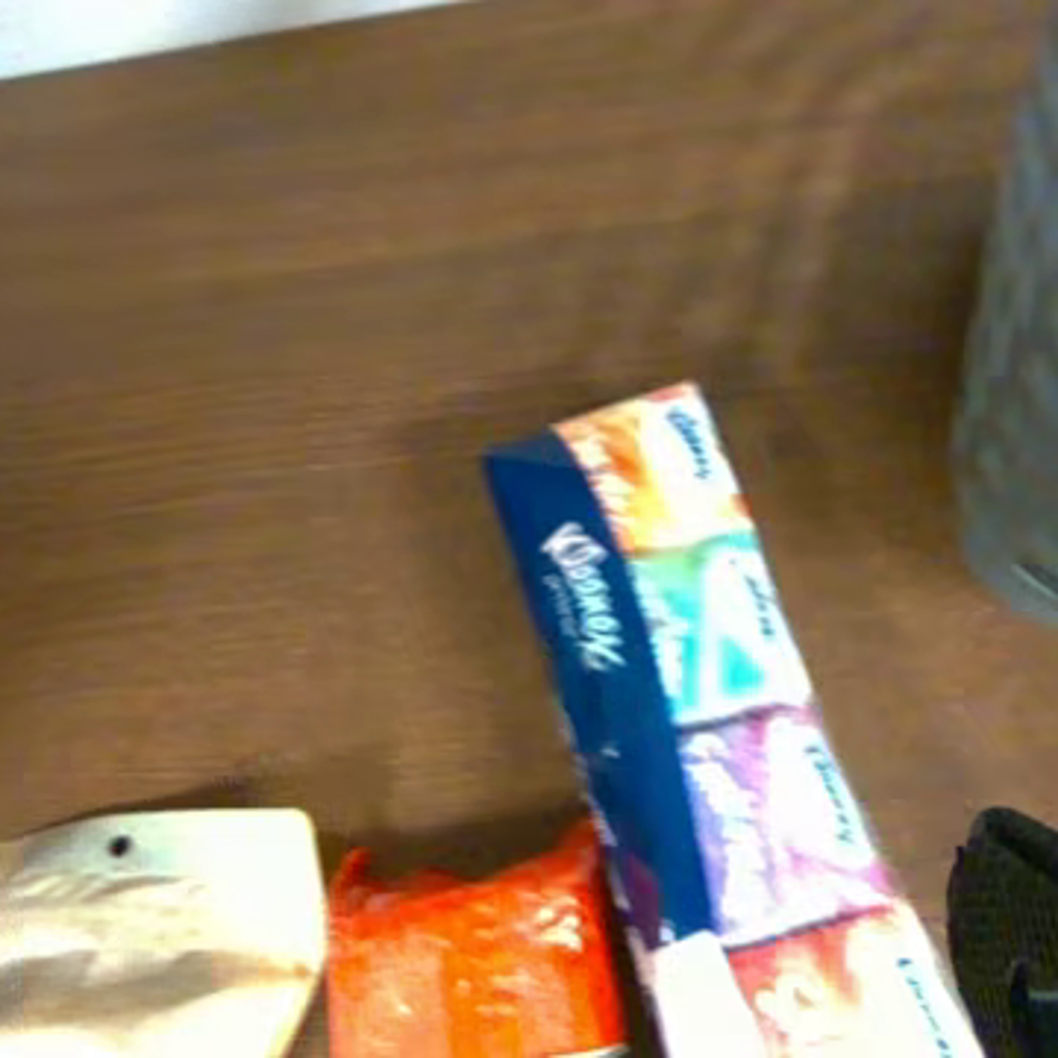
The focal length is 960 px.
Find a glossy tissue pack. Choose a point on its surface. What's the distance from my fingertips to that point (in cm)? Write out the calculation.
Where the fingertips would meet: at (488, 871), depth ~ 9.5 cm
Glossy tissue pack: at (777, 938), depth ~ 23.7 cm
Ahead = object depth - fingertip depth = 23.7 - 9.5 = 14.2 cm
Right of the fingertips ~ 7.1 cm
Down from the fingertips ~ 6.7 cm
Distance = sqrt(ahead**2 + right**2 + down**2) = sqrt(14.2**2 + 7.1**2 + 6.7**2) = 17.2 cm
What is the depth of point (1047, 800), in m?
0.293
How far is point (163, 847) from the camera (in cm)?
31.1
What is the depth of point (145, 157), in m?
0.448
